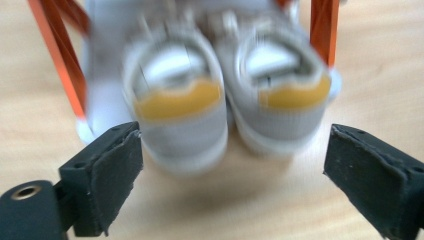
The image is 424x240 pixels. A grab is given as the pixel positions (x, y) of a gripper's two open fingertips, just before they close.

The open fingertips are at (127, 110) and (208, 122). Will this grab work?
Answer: No

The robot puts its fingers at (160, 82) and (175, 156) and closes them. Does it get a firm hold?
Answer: Yes

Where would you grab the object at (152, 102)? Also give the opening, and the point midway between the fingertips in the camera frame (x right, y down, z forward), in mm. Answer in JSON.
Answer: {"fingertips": [[173, 82], [191, 156]], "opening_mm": 47, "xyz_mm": [-17, -2, 125]}

